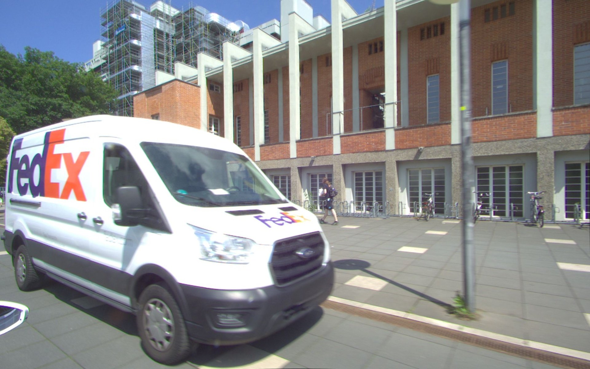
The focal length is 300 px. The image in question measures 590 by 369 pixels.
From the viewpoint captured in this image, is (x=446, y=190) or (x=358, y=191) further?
(x=358, y=191)

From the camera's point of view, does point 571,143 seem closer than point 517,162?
Yes

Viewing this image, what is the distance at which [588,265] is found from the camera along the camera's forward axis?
5665mm

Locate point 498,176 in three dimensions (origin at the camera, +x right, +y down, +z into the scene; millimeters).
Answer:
(8812, -585, 13073)

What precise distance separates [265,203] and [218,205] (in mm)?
638

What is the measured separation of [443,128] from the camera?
44.2 feet

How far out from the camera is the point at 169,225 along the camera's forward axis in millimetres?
2640

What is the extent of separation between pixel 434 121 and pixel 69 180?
16692mm

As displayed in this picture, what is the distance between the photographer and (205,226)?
8.35 feet

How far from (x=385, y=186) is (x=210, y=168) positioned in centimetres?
1228

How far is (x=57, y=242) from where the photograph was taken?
4018mm

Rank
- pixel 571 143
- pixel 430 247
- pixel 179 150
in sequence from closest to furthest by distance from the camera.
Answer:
1. pixel 179 150
2. pixel 430 247
3. pixel 571 143

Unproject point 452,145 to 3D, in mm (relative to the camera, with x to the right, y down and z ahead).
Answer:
(6921, -1900, 13265)

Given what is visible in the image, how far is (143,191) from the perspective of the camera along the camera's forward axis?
9.46 ft

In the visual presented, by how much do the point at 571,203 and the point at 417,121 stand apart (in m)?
7.54

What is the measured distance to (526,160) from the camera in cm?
1214

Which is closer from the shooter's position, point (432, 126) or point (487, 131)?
point (487, 131)

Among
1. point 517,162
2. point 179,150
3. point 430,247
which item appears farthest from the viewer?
point 517,162

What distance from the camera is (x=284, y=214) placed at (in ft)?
10.7

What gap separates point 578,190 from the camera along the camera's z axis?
11.6m

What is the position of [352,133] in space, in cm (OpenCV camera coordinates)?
(355, -341, 1878)

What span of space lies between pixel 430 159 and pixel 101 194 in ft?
44.2

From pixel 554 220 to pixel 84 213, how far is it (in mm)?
13968
